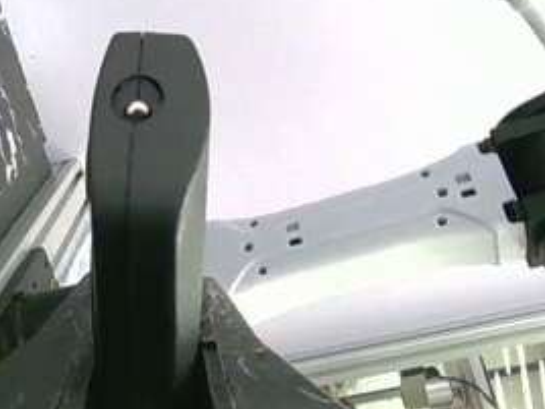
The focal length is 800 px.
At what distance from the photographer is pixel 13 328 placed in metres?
0.529

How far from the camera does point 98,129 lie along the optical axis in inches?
3.46

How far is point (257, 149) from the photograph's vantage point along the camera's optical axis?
838 mm

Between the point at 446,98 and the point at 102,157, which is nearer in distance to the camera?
the point at 102,157

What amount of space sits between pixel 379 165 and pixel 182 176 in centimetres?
77.6

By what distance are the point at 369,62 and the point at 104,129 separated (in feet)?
2.431

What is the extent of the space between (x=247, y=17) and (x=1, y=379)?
28.44 inches

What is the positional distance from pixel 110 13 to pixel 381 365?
1.591 ft

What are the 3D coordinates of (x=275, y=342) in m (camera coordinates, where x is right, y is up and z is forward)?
(0.001, -0.158, 0.923)

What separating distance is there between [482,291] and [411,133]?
199mm

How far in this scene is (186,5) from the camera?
0.774m

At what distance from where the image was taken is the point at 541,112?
1.589 feet

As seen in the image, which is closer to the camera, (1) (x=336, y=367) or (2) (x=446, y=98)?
(2) (x=446, y=98)

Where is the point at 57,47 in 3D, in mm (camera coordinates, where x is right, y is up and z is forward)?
(-217, 159, 779)

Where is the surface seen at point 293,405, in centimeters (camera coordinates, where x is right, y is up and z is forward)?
(0.2, -2.2, 8.7)

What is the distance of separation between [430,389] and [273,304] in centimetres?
62.0

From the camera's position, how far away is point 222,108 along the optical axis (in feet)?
2.683

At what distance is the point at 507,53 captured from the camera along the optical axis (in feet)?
2.658

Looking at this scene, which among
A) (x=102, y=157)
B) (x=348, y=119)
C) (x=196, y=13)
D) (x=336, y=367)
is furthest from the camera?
(x=336, y=367)

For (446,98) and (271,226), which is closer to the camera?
(271,226)

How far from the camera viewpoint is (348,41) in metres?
0.799

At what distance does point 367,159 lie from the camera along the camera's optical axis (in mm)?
848

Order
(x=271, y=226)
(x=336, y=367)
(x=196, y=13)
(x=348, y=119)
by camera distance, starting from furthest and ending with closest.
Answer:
(x=336, y=367) > (x=348, y=119) > (x=196, y=13) > (x=271, y=226)
